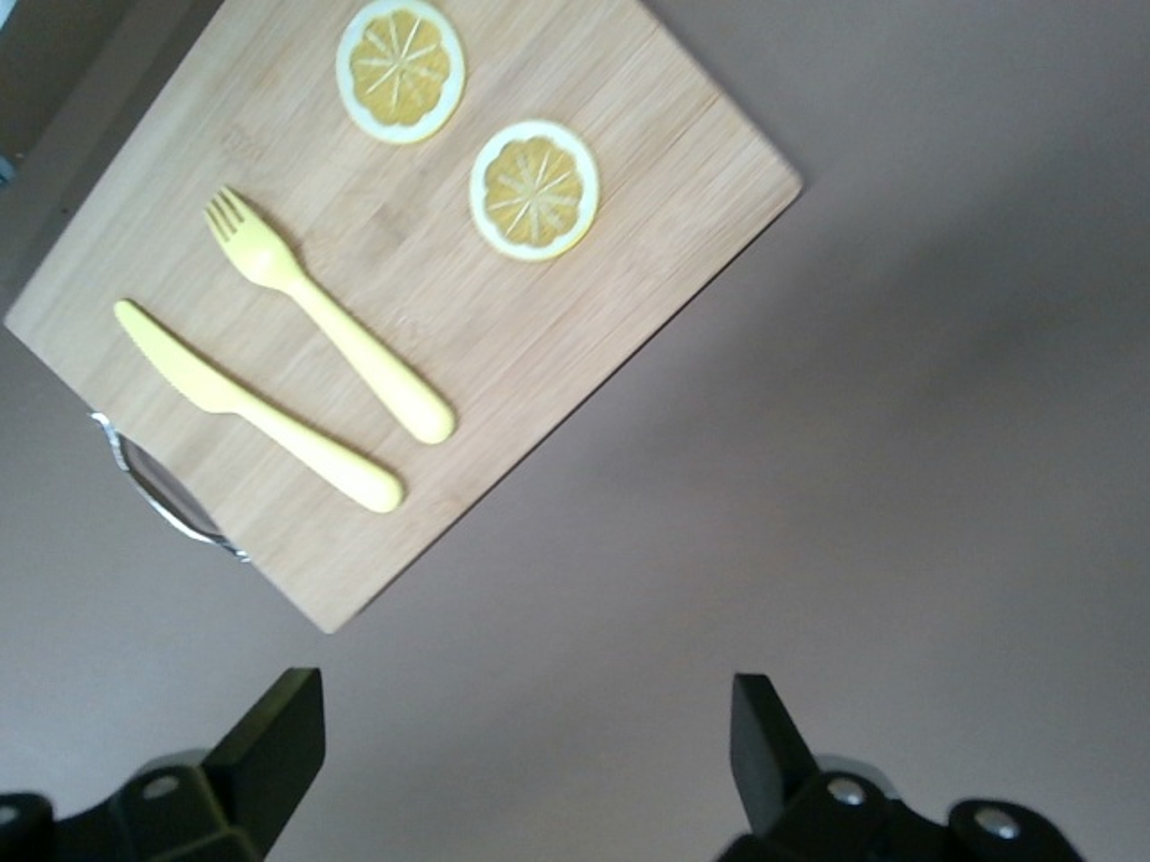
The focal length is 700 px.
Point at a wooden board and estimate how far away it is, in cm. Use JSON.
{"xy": [516, 340], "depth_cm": 32.6}
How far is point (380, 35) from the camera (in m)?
0.301
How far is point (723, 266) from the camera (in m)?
0.309
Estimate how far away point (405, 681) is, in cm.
39.4
